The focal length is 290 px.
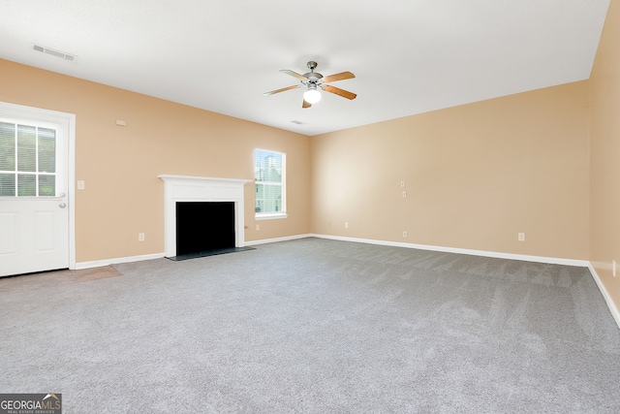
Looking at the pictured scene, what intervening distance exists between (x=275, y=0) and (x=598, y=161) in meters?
3.77

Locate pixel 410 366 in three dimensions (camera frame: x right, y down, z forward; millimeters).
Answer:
(551, 873, 1593)

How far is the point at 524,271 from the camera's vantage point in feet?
12.0

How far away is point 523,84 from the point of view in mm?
4109

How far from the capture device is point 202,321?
2.20m

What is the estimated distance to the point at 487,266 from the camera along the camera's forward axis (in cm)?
399

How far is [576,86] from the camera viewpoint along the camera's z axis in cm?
399

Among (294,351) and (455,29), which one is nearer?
(294,351)

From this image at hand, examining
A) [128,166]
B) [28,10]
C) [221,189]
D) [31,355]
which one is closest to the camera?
[31,355]

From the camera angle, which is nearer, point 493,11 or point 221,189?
point 493,11

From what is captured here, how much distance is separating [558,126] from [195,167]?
223 inches

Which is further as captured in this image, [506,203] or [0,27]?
[506,203]

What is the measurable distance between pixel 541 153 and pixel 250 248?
16.2 feet

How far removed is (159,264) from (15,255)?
1576 mm

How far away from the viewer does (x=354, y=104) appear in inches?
193

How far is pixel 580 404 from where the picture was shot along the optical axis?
1277 mm

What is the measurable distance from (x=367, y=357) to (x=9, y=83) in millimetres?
4872

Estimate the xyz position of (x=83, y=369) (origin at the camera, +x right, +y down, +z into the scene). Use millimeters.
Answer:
(-1217, 876, 1560)

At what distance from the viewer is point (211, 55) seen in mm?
3293

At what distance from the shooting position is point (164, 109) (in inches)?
186

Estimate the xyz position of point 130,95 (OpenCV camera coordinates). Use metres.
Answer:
(-2.71, -1.68, 4.36)

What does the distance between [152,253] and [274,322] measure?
3.30 m

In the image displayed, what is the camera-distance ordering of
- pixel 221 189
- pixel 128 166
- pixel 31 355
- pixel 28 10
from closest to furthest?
pixel 31 355
pixel 28 10
pixel 128 166
pixel 221 189
